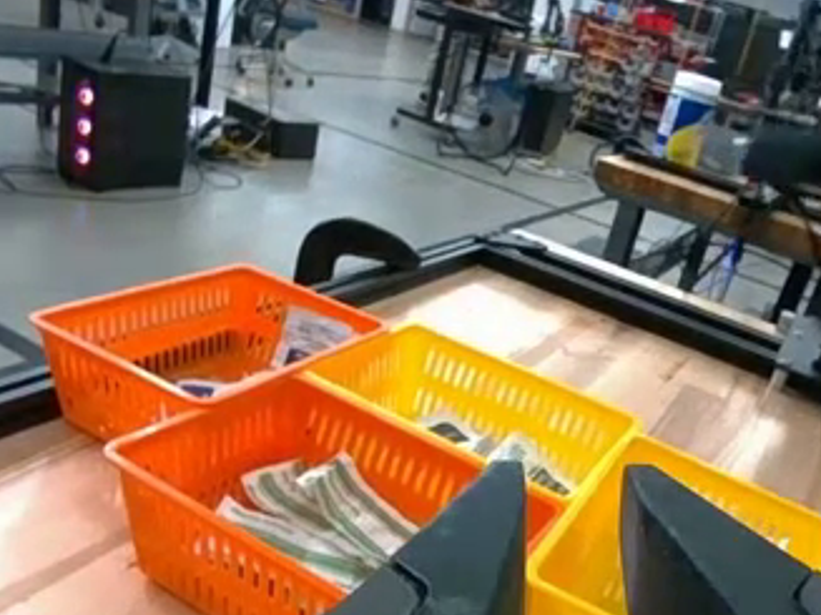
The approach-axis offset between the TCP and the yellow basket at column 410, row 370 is 36.9 cm.
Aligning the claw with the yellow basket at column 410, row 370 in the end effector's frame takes 6.8 cm to the left and 11.3 cm down.
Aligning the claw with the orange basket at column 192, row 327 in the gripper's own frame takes 19.6 cm to the left and 8.4 cm down.
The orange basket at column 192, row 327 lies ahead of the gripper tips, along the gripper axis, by 36.3 cm.
